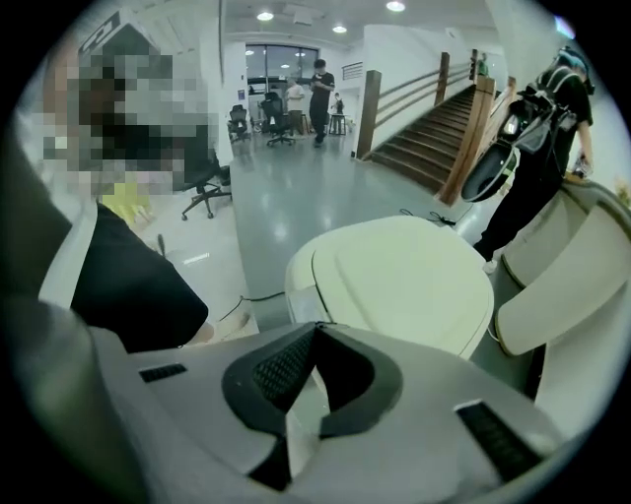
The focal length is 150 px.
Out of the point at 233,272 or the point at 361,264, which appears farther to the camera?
the point at 233,272

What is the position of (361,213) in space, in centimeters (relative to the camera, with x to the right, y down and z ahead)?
(33.2, -25.4, 104.1)

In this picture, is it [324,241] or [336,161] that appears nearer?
[324,241]

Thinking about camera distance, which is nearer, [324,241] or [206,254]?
[324,241]

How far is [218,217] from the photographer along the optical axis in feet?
4.99

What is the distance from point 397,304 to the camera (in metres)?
0.13

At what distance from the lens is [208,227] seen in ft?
4.59

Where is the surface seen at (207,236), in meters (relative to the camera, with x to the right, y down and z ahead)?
(-1.103, -0.113, 1.315)

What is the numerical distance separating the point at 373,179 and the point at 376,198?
0.47m

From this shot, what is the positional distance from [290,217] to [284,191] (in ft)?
1.34

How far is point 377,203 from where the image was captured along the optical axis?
1.15 m

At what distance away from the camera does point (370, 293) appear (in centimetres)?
13.2

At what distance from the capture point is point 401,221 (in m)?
0.22

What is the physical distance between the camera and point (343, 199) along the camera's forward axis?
3.835ft

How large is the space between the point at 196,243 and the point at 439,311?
1738 mm

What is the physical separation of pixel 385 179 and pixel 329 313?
1.85 m

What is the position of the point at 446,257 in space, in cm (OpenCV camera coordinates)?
(18.2, 1.3, 16.8)

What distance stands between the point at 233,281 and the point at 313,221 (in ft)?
2.42

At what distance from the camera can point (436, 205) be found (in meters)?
1.21

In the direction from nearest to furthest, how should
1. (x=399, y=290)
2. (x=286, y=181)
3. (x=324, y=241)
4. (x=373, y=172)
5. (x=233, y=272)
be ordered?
(x=399, y=290) → (x=324, y=241) → (x=233, y=272) → (x=286, y=181) → (x=373, y=172)

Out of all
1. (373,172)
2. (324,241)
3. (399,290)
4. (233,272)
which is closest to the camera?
(399,290)

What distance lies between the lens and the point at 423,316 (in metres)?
0.11

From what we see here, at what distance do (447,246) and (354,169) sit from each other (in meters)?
1.88
